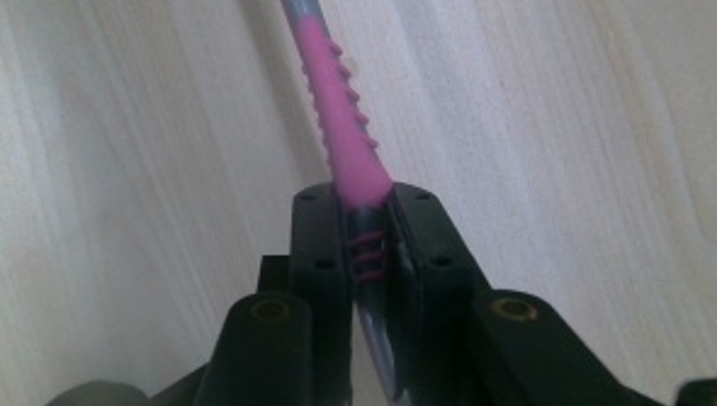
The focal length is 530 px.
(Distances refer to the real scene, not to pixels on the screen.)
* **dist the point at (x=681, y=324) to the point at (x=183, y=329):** 0.15 metres
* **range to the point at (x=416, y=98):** 0.15 metres
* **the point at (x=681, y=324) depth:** 0.16 metres
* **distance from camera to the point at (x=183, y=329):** 0.16 metres
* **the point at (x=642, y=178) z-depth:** 0.16 metres
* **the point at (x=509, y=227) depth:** 0.16 metres
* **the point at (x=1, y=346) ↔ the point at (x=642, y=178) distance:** 0.20 metres
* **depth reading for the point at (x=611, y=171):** 0.16 metres
